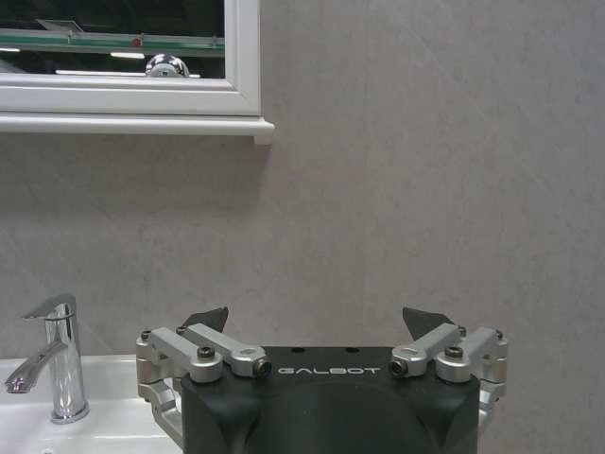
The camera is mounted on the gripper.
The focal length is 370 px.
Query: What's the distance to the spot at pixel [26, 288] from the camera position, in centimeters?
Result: 60.0
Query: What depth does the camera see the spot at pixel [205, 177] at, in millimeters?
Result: 610
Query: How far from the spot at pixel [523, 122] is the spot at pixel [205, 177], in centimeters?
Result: 54.7
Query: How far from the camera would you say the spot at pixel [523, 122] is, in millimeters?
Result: 625
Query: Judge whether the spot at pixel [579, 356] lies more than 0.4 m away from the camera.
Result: yes
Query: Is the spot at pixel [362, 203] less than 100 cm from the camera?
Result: yes
